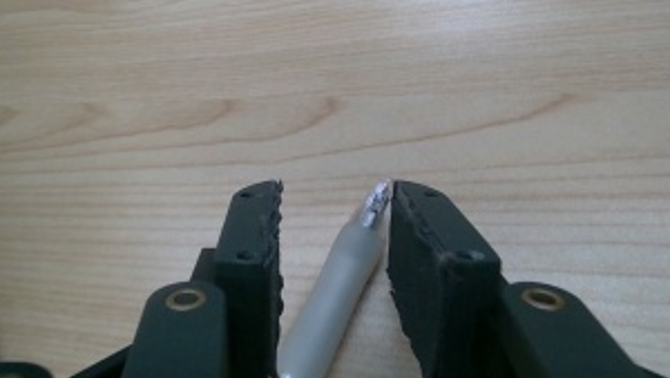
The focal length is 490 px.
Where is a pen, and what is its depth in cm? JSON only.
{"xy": [309, 347], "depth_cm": 11.2}
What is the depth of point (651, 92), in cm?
13.0
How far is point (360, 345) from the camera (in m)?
0.117
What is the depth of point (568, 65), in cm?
13.8
